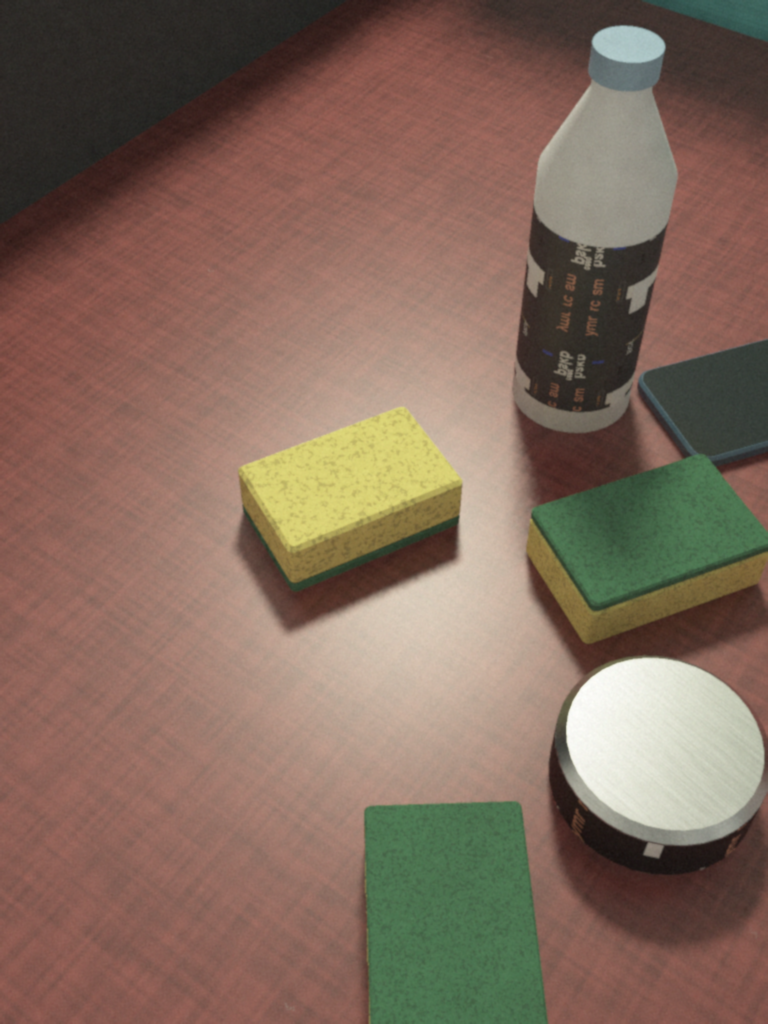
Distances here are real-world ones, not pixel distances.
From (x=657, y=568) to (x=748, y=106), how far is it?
0.452m

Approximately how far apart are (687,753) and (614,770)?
3.0cm

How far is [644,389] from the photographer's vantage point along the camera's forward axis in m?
0.654

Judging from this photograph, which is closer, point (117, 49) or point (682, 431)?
point (682, 431)

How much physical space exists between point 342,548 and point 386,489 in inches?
1.37

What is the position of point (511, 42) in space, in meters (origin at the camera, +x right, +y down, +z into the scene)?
(0.094, -0.346, 0.904)

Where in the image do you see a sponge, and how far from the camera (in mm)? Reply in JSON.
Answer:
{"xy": [646, 547], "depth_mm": 551}

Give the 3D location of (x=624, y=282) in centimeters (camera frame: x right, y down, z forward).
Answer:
(11.2, -10.7, 56.9)

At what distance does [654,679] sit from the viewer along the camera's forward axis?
50.1cm

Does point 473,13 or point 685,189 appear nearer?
point 685,189

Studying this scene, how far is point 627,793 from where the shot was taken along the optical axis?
1.534 ft

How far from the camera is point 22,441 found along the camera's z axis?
2.084 ft

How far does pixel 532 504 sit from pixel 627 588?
0.290 ft

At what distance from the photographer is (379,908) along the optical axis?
443mm

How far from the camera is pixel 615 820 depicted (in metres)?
0.463

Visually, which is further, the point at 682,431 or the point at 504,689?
the point at 682,431

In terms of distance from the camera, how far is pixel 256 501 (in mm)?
570

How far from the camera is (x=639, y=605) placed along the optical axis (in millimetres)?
545
